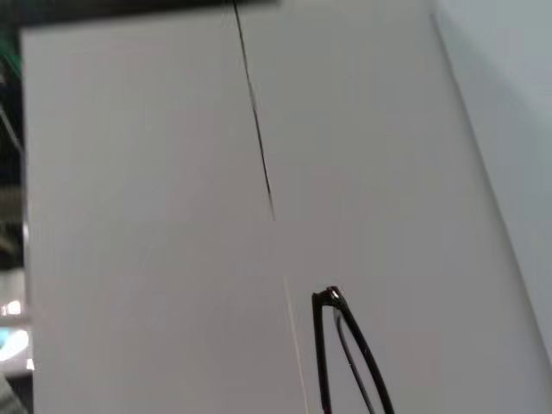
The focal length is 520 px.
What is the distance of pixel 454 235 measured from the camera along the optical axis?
31.16 inches

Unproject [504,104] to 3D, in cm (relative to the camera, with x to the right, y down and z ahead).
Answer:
(31.4, -14.6, 74.2)

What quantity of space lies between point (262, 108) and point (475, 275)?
416 millimetres

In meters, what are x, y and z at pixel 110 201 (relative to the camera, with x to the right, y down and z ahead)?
(-0.263, -0.011, 0.807)

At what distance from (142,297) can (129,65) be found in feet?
1.25

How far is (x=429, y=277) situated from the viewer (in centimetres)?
77.5

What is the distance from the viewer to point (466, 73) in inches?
32.63

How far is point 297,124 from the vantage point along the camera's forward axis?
32.89 inches

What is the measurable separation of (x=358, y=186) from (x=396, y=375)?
0.28 m

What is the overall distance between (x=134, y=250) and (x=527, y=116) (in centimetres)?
58.4

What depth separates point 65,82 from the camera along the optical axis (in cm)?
85.5

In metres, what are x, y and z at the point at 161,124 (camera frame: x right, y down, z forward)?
(-0.192, -0.134, 0.837)

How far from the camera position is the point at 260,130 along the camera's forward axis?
83.5cm

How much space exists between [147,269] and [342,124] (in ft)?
1.24

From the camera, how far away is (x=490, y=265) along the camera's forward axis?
78.0 cm

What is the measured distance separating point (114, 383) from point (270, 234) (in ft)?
1.00

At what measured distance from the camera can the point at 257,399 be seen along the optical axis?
0.73m

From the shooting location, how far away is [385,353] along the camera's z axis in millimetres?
745
